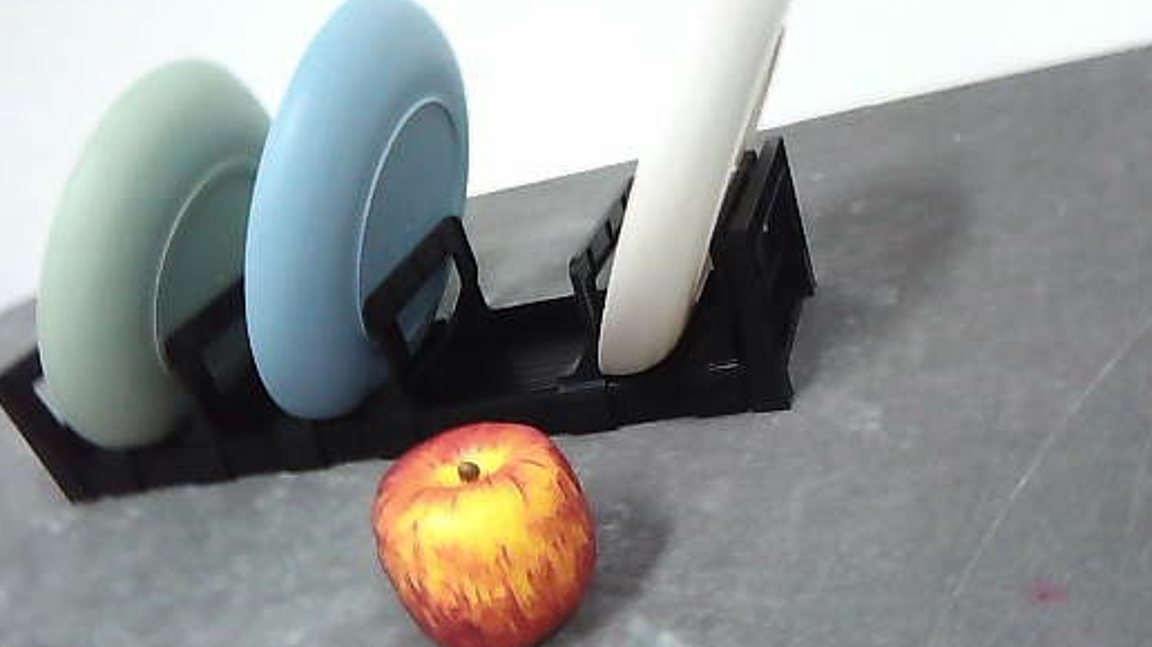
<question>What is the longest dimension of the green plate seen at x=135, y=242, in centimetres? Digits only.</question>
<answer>18.2</answer>
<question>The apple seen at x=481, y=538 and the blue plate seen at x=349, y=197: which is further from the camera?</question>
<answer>blue plate</answer>
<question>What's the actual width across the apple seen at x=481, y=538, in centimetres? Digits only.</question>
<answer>6.7</answer>
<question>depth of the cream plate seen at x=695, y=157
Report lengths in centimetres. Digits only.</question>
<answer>34.3</answer>
